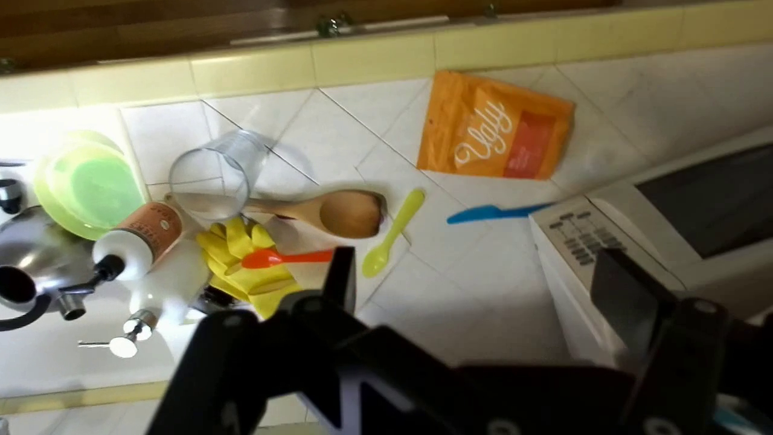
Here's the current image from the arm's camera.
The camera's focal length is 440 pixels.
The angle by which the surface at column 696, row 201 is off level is 86°.
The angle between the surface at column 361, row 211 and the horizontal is 23°.
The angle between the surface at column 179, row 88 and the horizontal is 0°.
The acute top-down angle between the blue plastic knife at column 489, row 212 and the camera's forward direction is 85°.
